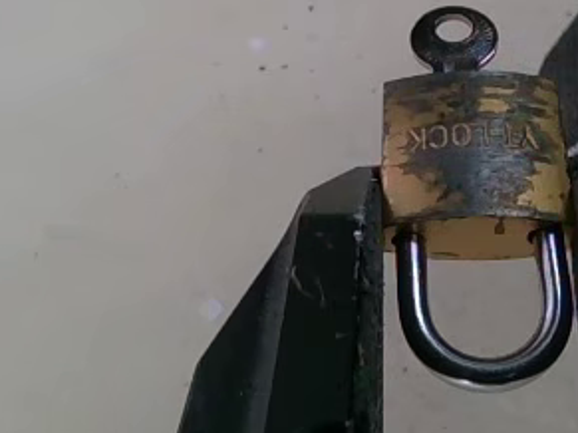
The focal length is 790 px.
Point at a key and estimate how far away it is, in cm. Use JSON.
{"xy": [455, 40], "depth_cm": 10.9}
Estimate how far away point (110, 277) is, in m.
0.19
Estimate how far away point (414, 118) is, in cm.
10.0
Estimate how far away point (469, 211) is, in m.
0.09
